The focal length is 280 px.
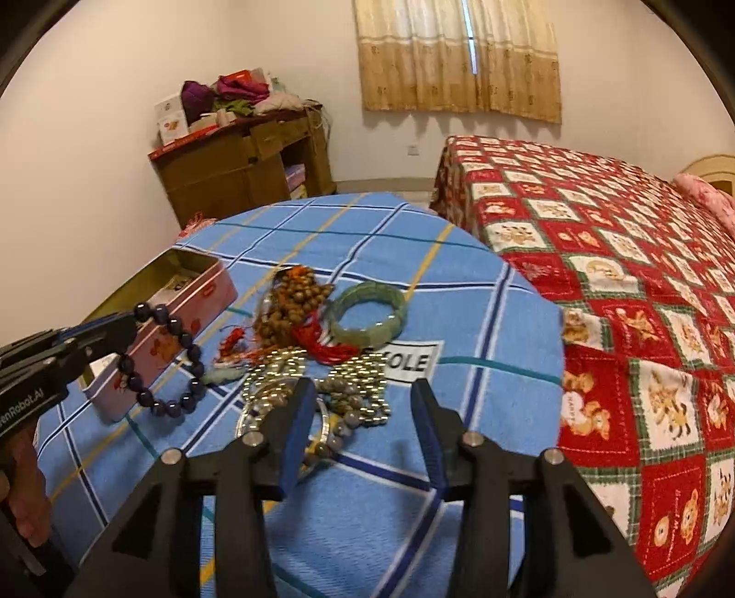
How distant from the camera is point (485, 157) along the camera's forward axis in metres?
0.668

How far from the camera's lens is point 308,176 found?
181.6cm

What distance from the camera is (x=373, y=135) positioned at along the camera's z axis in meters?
1.843

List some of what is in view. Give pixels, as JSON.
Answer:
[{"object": "bracelet", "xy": [186, 341]}, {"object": "silver bangle", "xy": [324, 430]}, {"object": "red patchwork cover", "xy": [643, 258]}]

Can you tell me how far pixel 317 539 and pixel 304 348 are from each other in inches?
5.31

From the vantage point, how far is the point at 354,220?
0.361 meters

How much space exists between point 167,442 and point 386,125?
2231 mm

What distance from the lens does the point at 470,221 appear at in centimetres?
52.2

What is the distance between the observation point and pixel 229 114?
1050 millimetres

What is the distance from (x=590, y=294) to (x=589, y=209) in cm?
28.7

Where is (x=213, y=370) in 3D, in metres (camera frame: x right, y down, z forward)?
(-0.118, 0.046, 0.205)

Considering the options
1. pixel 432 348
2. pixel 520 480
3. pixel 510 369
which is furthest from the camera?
pixel 432 348

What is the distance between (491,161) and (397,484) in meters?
0.778

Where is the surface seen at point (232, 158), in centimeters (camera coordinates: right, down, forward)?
(-55.5, -67.9, 101.2)

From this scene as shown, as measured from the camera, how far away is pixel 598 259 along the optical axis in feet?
0.800

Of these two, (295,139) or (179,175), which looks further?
(295,139)

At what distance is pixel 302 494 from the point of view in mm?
128

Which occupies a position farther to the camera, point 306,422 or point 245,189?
point 245,189
